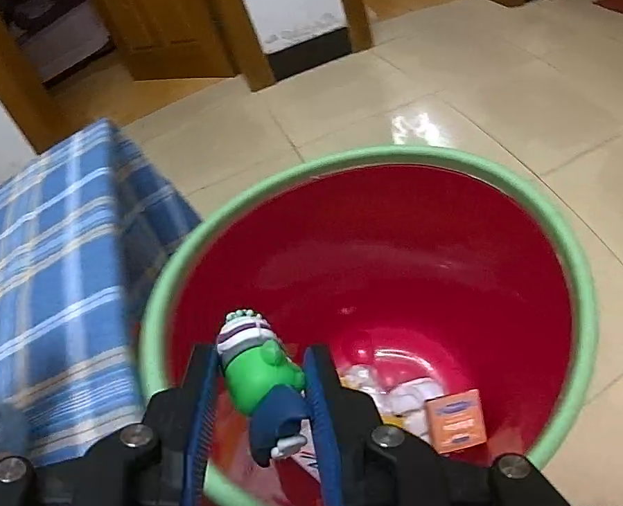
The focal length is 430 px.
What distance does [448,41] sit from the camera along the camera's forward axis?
4.997 ft

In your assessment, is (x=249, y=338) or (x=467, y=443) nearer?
(x=249, y=338)

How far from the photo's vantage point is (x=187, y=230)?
0.516m

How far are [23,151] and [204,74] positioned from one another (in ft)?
2.941

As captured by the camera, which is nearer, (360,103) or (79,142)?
(79,142)

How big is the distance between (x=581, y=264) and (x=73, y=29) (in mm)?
3508

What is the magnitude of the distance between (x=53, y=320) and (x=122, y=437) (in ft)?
0.686

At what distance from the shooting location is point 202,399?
0.093m

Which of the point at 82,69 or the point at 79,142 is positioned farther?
the point at 82,69

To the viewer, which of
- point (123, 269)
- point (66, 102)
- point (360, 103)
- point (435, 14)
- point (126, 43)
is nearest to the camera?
point (123, 269)

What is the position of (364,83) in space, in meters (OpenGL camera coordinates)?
(0.200, 0.605, -1.438)

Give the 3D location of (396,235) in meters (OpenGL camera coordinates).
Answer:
(0.066, 0.013, -0.327)

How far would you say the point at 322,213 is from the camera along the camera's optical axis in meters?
0.309

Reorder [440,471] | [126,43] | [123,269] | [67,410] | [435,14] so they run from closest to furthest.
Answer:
[440,471], [67,410], [123,269], [435,14], [126,43]

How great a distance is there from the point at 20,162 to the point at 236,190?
3.235ft

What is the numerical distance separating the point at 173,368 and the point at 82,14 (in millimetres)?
3397

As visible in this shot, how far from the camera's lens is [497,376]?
32.8 centimetres

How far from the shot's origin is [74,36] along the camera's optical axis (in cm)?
259.4

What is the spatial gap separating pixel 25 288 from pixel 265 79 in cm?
148.0

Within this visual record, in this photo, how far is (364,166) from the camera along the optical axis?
0.948ft

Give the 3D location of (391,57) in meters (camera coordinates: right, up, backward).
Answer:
(0.332, 0.762, -1.528)

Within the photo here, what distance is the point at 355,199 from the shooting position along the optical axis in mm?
305

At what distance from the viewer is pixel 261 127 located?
1.405 meters
